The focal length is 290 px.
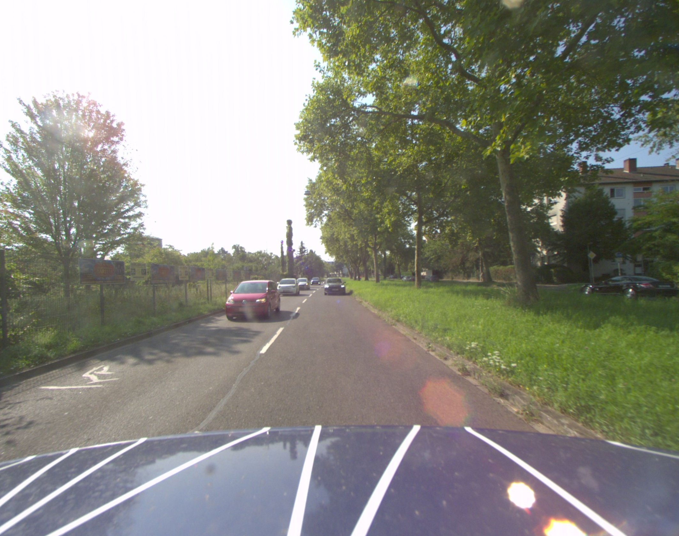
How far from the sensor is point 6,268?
5.48 m

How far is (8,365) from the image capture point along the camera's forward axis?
4626 mm

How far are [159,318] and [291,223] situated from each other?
39711 millimetres

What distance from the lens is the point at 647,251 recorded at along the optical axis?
27378 mm

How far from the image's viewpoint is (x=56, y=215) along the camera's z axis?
14.1m

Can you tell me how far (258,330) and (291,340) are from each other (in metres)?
1.88

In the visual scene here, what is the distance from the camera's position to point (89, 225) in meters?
14.6

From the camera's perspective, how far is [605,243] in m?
34.4

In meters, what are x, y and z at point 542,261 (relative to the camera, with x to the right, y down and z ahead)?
(28.82, -0.79, 44.24)

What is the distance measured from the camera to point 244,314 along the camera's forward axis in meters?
10.3

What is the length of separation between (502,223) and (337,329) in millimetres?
36675

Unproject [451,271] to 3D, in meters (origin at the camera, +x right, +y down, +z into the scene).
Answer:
(23.90, 0.81, 65.44)

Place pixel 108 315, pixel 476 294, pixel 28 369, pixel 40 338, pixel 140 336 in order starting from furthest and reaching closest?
1. pixel 476 294
2. pixel 108 315
3. pixel 140 336
4. pixel 40 338
5. pixel 28 369

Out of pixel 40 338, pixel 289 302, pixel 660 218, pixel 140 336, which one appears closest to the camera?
pixel 40 338

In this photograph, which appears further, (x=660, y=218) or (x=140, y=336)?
(x=660, y=218)

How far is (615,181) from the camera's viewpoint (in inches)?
1565

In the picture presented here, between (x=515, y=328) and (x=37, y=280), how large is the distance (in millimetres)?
10818

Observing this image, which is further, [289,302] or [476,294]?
[289,302]

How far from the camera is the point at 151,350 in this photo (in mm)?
6588

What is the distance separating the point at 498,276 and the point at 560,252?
354 inches

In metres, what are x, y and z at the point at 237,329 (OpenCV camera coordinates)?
(-3.46, 2.05, 9.43)

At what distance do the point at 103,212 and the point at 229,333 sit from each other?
12250mm
